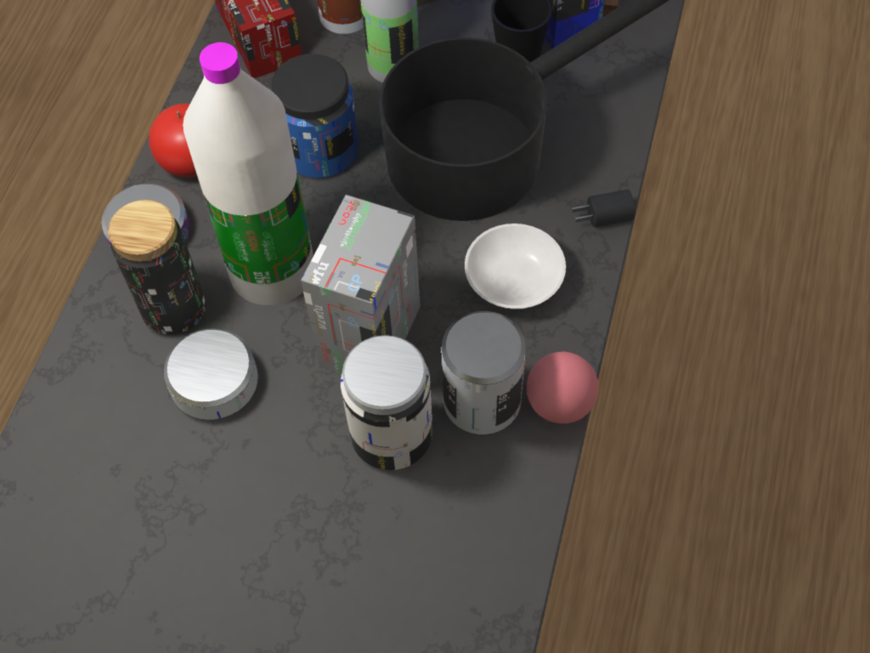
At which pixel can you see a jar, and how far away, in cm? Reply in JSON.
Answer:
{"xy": [387, 402], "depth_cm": 100.8}

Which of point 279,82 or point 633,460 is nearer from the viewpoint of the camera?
point 279,82

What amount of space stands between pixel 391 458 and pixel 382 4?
48.2 cm

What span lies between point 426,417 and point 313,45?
1.744 ft

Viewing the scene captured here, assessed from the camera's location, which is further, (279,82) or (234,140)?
(279,82)

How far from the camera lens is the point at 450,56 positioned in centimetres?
127.6

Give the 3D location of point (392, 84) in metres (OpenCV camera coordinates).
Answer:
(-0.045, -0.251, 1.248)

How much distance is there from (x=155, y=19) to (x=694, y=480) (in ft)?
5.039

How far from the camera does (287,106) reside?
1197 mm

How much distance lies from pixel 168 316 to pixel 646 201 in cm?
141.7

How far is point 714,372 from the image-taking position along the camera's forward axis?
2.185m

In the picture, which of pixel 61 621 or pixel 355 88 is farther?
pixel 355 88

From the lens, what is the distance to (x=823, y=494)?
6.767 ft

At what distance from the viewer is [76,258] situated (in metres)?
2.340

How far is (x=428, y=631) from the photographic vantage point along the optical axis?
3.408ft

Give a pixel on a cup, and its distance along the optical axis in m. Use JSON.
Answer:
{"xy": [522, 19], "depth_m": 1.348}

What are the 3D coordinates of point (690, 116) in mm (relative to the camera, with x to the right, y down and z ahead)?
(528, -433, 2486)

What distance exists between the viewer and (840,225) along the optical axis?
234.1 cm

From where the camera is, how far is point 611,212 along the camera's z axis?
122.7 centimetres
